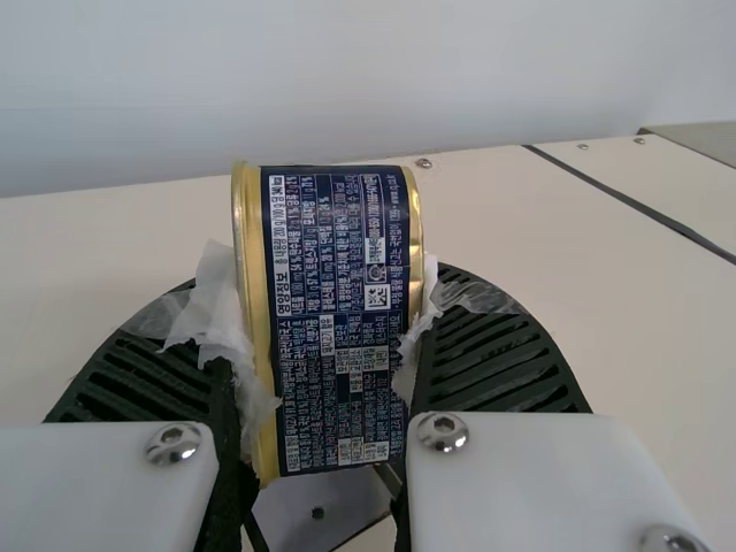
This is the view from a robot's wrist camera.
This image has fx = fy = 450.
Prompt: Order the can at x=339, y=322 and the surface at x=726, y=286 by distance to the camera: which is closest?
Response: can at x=339, y=322

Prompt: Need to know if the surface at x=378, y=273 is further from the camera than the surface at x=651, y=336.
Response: nope

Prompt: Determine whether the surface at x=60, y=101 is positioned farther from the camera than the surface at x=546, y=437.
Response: yep

